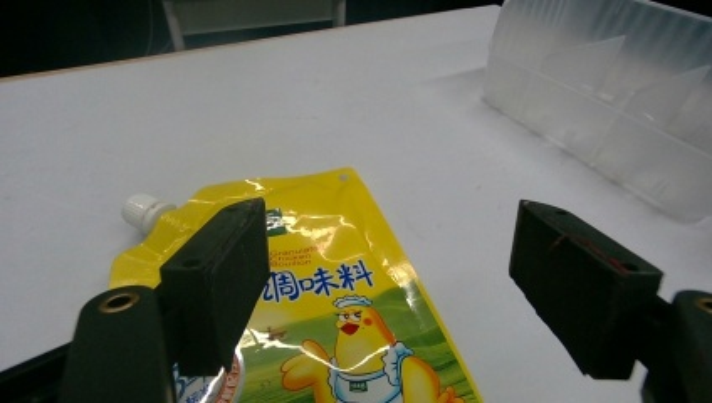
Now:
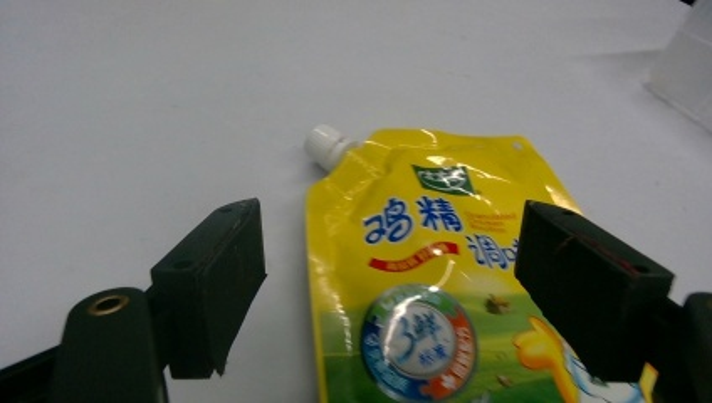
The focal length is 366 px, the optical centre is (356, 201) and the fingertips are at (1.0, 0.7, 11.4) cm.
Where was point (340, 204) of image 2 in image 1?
[150, 267]
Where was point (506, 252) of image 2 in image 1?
[303, 283]
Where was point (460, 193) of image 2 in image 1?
[274, 233]
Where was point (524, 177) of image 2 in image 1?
[343, 207]
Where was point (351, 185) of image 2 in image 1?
[166, 245]
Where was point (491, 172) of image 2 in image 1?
[310, 207]
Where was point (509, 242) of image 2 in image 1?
[311, 272]
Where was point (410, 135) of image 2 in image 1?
[235, 187]
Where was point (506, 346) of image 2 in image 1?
[272, 374]
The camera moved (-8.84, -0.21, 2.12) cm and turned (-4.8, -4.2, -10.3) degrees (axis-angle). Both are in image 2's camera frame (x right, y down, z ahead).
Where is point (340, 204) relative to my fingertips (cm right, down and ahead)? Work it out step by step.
Same point in image 1: (150, 267)
Lens distortion: small
Without the rotation = (150, 267) rotated by (4.8, 4.2, 10.3) degrees = (180, 200)
Disparity in x = 180 - 340 = -160 px
Pixels from centre = 180 - 356 = -176 px
Depth = (focal length × move right - pixels from centre × move ahead) / disparity = (366 × (-8.84) - (-176) × 2.12) / (-160) = (-3235.44 - (-373.12)) / (-160) = -2862.32 / (-160) = 17.9 cm
Right of the camera = (x - centre x) × depth / focal length = (340 - 356) × 17.9 / 366 = -0.8 cm
Down from the camera = (y - centre y) × depth / focal length = (204 - 201) × 17.9 / 366 = 0.1 cm
From the fingertips = (right, down, depth) - fingertips = (-0.8, 0.1, 17.9) - (1.0, 0.7, 11.4) = (-1.8, -0.6, 6.5) cm
Would the fingertips close on that exact spot? no
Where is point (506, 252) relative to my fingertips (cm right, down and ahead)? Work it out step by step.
Same point in image 1: (303, 283)
Lens distortion: small
Without the rotation = (303, 283) rotated by (4.8, 4.2, 10.3) degrees = (320, 243)
Disparity in x = 320 - 506 = -186 px
Pixels from centre = 320 - 356 = -36 px
Depth = (focal length × move right - pixels from centre × move ahead) / disparity = (366 × (-8.84) - (-36) × 2.12) / (-186) = (-3235.44 - (-76.32)) / (-186) = -3159.12 / (-186) = 17.0 cm
Right of the camera = (x - centre x) × depth / focal length = (506 - 356) × 17.0 / 366 = 7.0 cm
Down from the camera = (y - centre y) × depth / focal length = (252 - 201) × 17.0 / 366 = 2.4 cm
From the fingertips = (right, down, depth) - fingertips = (7.0, 2.4, 17.0) - (1.0, 0.7, 11.4) = (6.0, 1.7, 5.6) cm
Would the fingertips close on that exact spot? no
